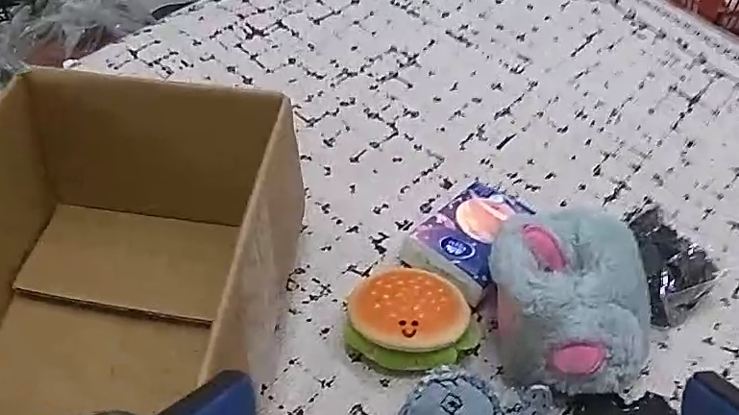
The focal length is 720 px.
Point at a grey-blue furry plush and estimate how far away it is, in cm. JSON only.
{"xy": [568, 303], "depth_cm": 30.6}
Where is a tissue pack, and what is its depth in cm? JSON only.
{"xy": [464, 234], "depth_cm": 38.0}
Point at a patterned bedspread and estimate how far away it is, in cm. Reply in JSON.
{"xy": [478, 29], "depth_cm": 55.0}
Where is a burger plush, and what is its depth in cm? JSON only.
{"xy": [409, 318], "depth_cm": 32.8}
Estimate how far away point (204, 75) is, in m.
0.459
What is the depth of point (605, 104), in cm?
51.4
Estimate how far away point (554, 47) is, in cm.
55.1
